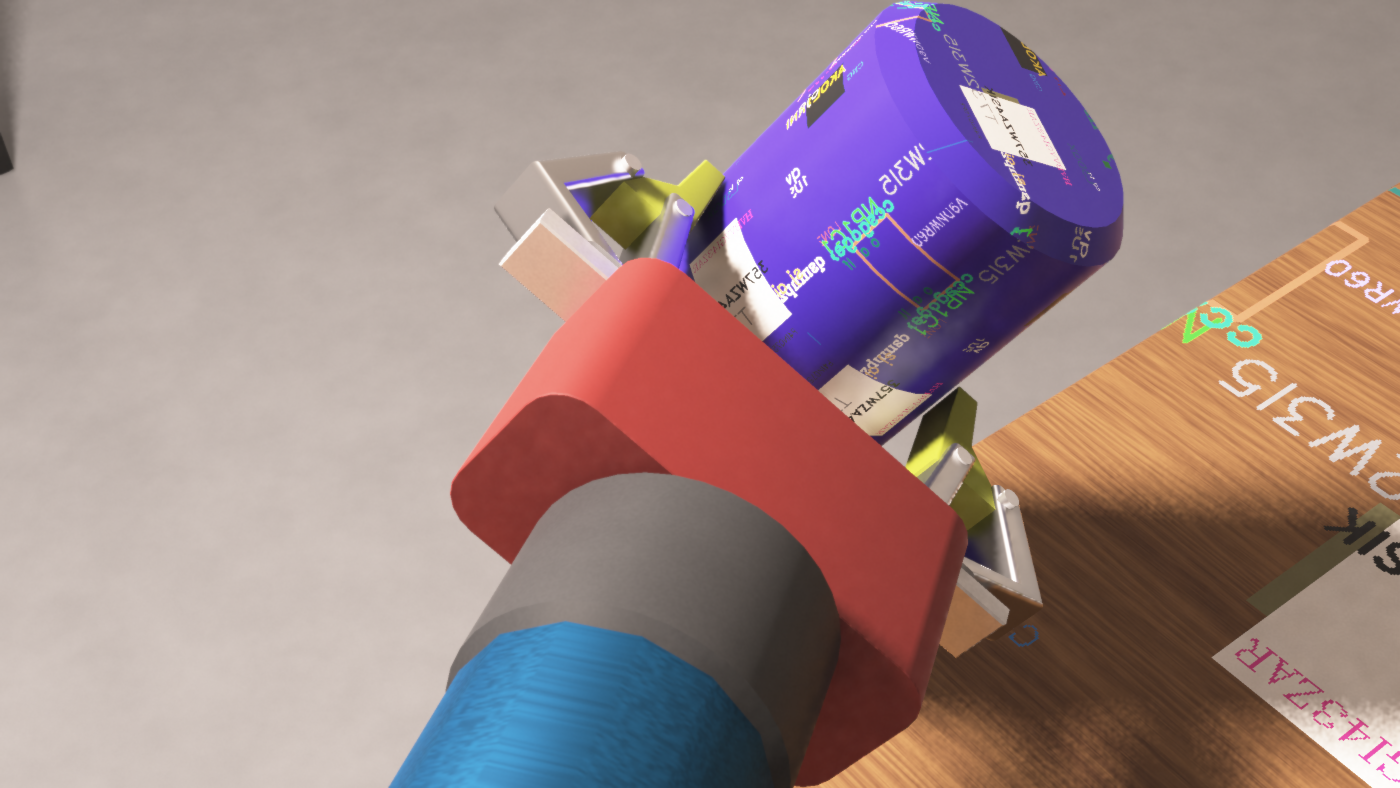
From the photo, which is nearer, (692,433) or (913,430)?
(692,433)

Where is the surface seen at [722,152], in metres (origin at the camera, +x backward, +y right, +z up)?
(-1.681, 0.021, 0.222)

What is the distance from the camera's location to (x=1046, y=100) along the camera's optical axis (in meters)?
0.420

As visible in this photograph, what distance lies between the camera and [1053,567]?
52.3 centimetres

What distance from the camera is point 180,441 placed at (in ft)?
4.712

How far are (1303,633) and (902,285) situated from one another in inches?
7.28

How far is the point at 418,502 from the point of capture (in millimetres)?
1379

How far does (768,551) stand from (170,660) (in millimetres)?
1047

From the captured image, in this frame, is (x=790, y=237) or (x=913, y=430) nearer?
(x=790, y=237)

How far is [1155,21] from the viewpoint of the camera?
5.936 ft

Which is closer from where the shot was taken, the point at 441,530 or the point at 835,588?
the point at 835,588

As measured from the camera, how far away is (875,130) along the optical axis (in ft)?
1.271

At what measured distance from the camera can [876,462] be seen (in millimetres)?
372

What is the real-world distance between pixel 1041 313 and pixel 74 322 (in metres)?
1.284

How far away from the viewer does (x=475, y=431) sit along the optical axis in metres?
1.432

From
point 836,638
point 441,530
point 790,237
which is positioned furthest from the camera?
point 441,530

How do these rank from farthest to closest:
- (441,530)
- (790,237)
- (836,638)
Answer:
1. (441,530)
2. (790,237)
3. (836,638)

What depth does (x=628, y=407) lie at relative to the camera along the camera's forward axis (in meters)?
0.332

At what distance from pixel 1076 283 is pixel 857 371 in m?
0.052

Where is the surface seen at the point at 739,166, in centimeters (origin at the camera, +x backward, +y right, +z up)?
(-42.7, 0.9, 5.3)

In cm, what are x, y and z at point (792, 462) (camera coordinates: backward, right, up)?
(-35.4, 1.8, -1.3)

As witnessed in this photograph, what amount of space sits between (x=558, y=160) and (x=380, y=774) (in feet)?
2.919

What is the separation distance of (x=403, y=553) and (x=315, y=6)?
0.774m
